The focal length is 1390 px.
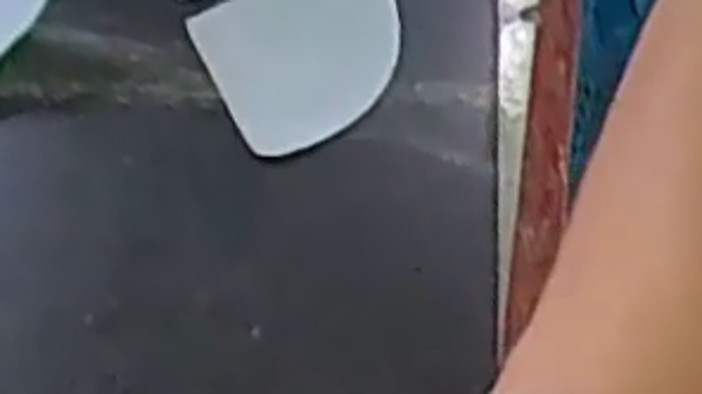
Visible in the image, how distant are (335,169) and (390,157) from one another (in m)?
0.016

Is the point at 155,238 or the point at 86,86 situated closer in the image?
the point at 155,238

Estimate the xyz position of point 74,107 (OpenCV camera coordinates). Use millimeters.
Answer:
(-85, -27, 429)

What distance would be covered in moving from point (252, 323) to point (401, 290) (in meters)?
0.040

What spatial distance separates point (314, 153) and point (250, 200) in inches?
1.01

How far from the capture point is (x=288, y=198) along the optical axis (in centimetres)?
39.4

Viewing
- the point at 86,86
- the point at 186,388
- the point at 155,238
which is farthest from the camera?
the point at 86,86

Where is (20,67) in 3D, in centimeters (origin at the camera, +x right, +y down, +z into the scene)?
(-10.3, -4.0, 43.5)

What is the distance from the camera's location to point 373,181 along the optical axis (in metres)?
0.396

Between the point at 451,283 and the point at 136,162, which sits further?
the point at 136,162

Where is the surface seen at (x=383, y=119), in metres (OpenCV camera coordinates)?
(0.009, -0.023, 0.412)

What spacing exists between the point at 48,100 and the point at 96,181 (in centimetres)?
4.0

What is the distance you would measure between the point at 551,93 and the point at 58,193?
0.172 metres

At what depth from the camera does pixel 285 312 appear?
366mm

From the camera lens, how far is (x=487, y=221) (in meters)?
0.384

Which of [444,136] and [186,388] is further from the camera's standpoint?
[444,136]

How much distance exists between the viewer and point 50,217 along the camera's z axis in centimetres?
39.2

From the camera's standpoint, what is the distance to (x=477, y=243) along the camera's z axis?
37.7cm

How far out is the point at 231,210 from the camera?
39.1 centimetres

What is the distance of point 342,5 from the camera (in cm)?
45.2

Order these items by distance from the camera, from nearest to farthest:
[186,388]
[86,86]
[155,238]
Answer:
[186,388] < [155,238] < [86,86]

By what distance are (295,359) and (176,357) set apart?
3.1cm

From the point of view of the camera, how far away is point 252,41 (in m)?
0.445
